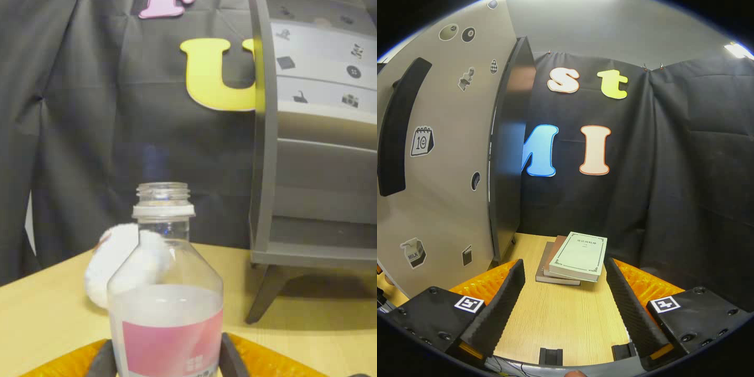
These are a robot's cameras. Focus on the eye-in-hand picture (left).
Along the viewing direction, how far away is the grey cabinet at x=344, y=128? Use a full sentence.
The camera depth at the grey cabinet at x=344, y=128 is 121 mm.
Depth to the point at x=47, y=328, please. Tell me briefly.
The point at x=47, y=328 sits 107 mm from the camera.
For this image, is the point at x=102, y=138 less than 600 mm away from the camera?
Yep.
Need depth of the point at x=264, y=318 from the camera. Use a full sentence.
Measured from the camera, the point at x=264, y=318 is 144 mm away.
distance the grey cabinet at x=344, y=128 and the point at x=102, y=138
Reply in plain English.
Straight-line distance, the grey cabinet at x=344, y=128 to the point at x=102, y=138: 227 mm.
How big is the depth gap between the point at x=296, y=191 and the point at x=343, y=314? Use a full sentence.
The depth of the point at x=296, y=191 exceeds that of the point at x=343, y=314 by 48 mm.
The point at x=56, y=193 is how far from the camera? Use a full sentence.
Relative to the camera, the point at x=56, y=193 sits at a depth of 272 mm.
